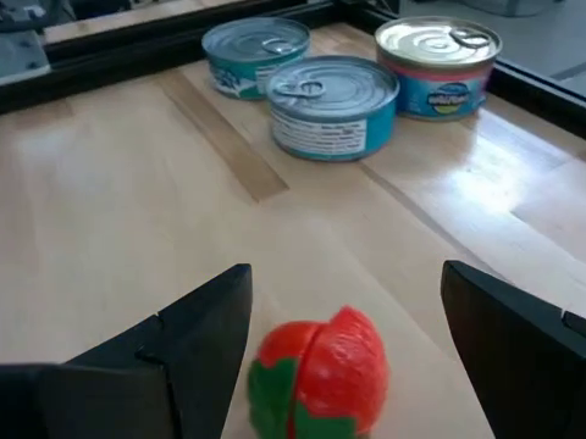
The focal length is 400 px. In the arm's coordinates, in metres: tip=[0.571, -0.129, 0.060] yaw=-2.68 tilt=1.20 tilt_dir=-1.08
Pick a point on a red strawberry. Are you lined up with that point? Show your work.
Red strawberry: at (320, 373)
Where the gripper would land, going straight down: (357, 336)
Offset right in the picture ~ -0.012 m
Offset up in the picture ~ -0.014 m
Picture right, in the arm's axes = (cos(yaw), sin(yaw)) = (cos(-2.68), sin(-2.68)) = (-0.895, -0.445)
Picture up, in the arm's axes = (-sin(yaw), cos(yaw)) = (0.445, -0.895)
Move = offset right * picture right + offset up * picture up = -0.012 * (-0.895, -0.445) + (-0.014) * (0.445, -0.895) = (0.005, 0.018) m
New position = tip + move = (0.571, -0.129) + (0.005, 0.018) = (0.576, -0.111) m
Distance to move = sqrt(0.005**2 + 0.018**2) = 0.019 m
Lined up (within 0.02 m)? 0.019 < 0.02, so yes
